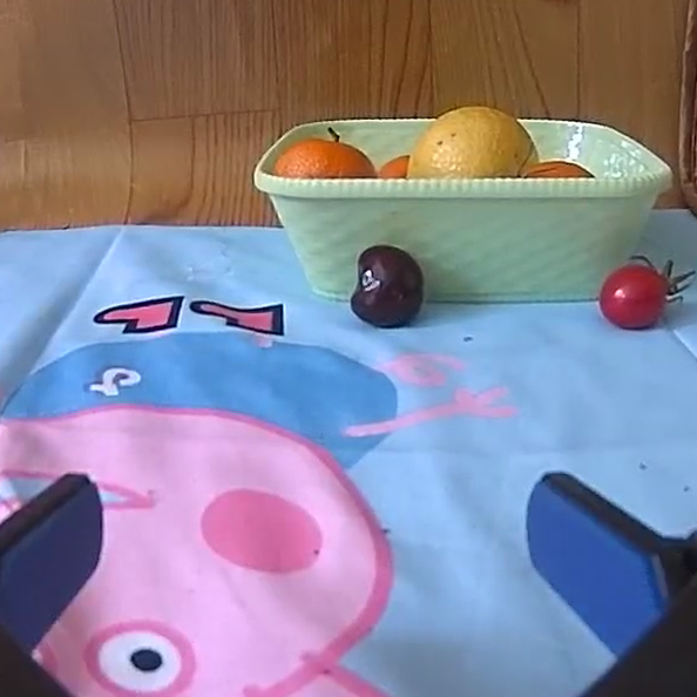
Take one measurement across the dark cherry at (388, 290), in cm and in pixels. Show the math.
Physical span ≈ 3.0 cm
Opposite edges: (381, 327), (398, 248)
Span in pixels = √((398 - 381)² + (327 - 248)²) = 81 px
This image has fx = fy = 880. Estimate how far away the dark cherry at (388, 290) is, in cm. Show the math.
Distance from the camera = focal length × physical span / span in pixels = 880 × 3.0 / 81 = 32.6 cm
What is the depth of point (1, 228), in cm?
47.5
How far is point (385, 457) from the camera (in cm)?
24.6
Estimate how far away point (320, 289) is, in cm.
36.4
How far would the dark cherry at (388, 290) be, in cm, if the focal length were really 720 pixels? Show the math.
Distance from the camera = focal length × physical span / span in pixels = 720 × 3.0 / 81 = 26.7 cm
